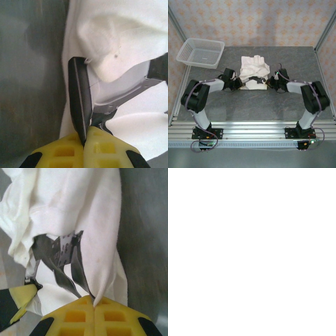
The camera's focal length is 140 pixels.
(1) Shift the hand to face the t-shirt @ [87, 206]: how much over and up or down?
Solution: left 0.007 metres, then up 0.057 metres
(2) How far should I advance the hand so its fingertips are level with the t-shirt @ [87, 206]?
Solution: around 0.041 metres
